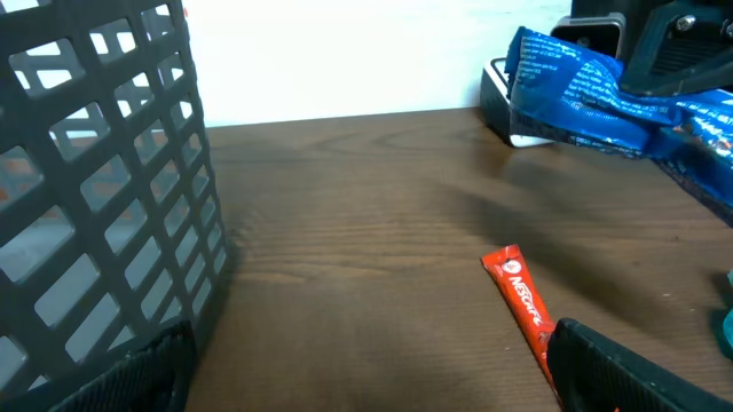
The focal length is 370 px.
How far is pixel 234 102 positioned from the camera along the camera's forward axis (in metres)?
0.569

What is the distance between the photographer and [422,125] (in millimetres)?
562

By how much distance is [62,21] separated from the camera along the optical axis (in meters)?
0.125

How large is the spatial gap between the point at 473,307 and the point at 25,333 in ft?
0.867

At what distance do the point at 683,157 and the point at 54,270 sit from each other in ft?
0.839

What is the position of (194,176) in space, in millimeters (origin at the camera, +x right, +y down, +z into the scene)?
(-107, -18, 227)

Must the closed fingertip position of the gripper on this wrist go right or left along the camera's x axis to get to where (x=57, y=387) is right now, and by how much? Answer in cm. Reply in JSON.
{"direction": "left", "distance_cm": 5.1}

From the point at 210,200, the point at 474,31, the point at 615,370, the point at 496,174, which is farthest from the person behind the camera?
the point at 474,31

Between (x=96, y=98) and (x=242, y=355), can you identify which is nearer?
(x=96, y=98)

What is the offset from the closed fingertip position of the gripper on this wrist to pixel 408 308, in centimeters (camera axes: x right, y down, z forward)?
(3.2, 4.8, 20.1)

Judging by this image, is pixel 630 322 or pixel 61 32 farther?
pixel 630 322

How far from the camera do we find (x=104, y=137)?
0.148 metres

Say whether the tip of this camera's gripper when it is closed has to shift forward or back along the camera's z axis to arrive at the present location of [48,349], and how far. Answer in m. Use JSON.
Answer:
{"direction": "forward", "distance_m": 0.033}

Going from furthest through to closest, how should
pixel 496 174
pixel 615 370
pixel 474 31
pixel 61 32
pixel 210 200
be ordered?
pixel 474 31 → pixel 496 174 → pixel 210 200 → pixel 61 32 → pixel 615 370

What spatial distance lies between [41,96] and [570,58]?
215 mm

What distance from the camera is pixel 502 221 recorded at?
0.377m

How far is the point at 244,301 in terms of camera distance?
1.006ft

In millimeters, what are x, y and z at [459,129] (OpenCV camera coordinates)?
(133, -112, 543)

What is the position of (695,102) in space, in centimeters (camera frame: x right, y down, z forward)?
(14.4, -4.6, 16.2)

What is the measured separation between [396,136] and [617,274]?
320mm

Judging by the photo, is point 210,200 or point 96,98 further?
point 210,200

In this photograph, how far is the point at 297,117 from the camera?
59.2 cm

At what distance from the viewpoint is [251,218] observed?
1.299ft

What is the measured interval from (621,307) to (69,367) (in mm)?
346

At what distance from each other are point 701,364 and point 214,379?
0.332 meters

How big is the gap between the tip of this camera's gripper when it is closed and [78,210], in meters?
0.119

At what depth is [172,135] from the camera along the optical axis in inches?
7.84
